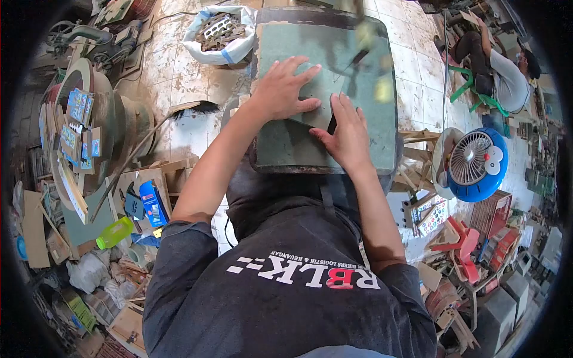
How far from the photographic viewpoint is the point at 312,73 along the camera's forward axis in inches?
13.02

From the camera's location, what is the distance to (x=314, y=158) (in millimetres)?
408

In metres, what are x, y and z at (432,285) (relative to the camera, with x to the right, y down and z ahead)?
(1.335, 0.961, 1.121)

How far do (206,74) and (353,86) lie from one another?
3.243 ft

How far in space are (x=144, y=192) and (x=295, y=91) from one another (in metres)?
0.687

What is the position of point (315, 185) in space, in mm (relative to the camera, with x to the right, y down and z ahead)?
(68, 8, 470)

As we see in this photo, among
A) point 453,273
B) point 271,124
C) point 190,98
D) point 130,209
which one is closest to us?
point 271,124

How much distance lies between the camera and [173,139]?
1.034 metres

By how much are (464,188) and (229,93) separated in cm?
120.5

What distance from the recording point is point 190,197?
0.936 ft

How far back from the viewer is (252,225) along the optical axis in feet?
1.498

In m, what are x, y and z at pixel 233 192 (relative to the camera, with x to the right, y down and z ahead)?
(-0.155, 0.028, 0.497)

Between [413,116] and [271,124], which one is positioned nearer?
[271,124]

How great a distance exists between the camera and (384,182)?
49.1cm

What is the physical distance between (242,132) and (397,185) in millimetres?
1109

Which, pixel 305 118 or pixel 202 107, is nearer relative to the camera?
pixel 305 118

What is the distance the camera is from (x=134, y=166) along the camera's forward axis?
1042 millimetres

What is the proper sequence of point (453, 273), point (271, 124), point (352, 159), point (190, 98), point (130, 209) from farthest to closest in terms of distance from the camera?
point (453, 273), point (190, 98), point (130, 209), point (271, 124), point (352, 159)

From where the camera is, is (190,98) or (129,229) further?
(190,98)

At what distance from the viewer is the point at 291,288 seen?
21.1 centimetres

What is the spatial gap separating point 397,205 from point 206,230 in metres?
1.068

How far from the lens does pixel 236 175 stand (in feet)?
1.625

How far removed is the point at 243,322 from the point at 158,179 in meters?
0.665
